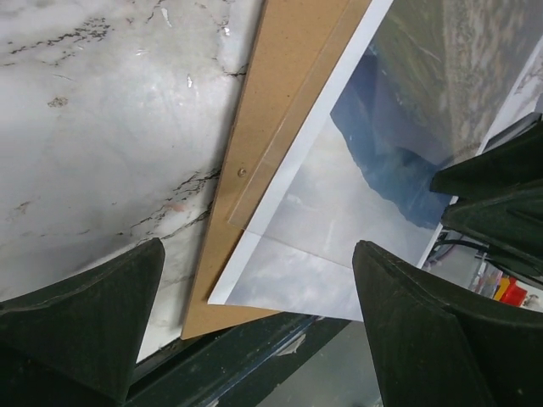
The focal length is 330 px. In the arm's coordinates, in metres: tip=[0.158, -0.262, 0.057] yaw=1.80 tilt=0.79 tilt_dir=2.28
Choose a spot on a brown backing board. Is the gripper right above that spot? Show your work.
Brown backing board: at (304, 36)
Going straight down, the gripper lands at: (210, 214)
Gap right in the image ~ 0.062 m
Gap up in the image ~ 0.081 m
Image right, in the arm's axes = (cos(yaw), sin(yaw)) = (cos(1.80), sin(1.80)) = (-0.227, 0.974)
Image up, in the arm's axes = (-sin(yaw), cos(yaw)) = (-0.974, -0.227)
Move = gap right * image right + gap up * image up = 0.062 * (-0.227, 0.974) + 0.081 * (-0.974, -0.227) = (-0.093, 0.042) m
Target = tip + move = (0.158, -0.262) + (-0.093, 0.042) = (0.065, -0.220) m
Length of the move = sqrt((-0.093)**2 + 0.042**2) = 0.102 m
Lined up (within 0.02 m)? 0.102 >= 0.02, so no
